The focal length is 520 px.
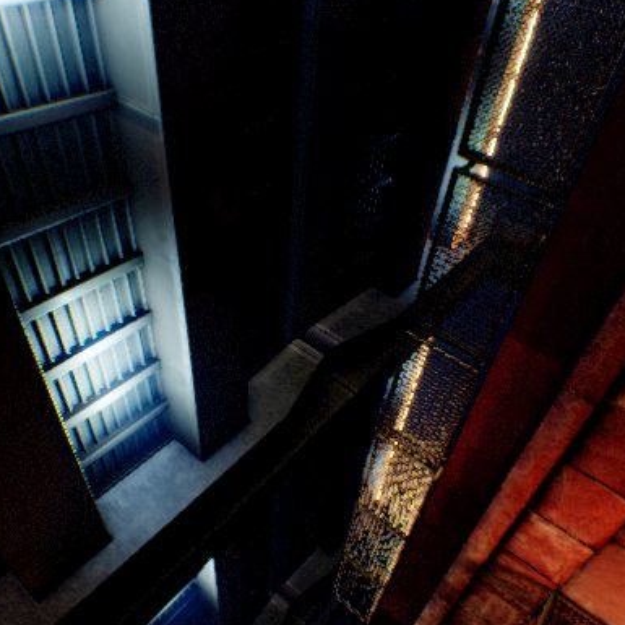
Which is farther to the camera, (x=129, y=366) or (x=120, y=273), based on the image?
(x=129, y=366)

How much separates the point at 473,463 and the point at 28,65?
375 inches

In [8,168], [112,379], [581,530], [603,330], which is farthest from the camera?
[112,379]

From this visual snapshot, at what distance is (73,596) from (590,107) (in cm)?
1475

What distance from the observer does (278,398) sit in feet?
59.6

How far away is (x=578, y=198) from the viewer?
517 cm

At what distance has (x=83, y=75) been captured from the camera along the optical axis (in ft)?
30.8

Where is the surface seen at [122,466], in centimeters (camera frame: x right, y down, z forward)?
(-573, 469, 1542)

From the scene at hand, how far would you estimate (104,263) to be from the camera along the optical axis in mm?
11647

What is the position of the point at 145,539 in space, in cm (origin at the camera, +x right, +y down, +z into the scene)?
(-462, 630, 1399)

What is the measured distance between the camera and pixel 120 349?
43.7 ft

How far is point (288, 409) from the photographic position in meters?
17.8

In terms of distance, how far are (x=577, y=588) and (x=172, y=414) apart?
459 inches

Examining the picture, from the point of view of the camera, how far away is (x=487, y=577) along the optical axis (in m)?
8.65

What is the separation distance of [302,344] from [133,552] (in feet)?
31.3

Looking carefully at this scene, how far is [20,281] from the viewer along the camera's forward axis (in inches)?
400

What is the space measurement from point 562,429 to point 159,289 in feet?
30.3

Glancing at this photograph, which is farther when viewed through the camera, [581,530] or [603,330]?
[581,530]

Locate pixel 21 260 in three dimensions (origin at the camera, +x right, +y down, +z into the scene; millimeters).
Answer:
(-5582, -954, 10094)

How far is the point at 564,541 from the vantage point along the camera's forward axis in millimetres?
7141

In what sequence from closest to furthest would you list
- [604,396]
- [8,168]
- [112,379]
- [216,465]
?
[604,396] < [8,168] < [112,379] < [216,465]

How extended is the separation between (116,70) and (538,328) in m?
8.22

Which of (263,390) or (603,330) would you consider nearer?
(603,330)
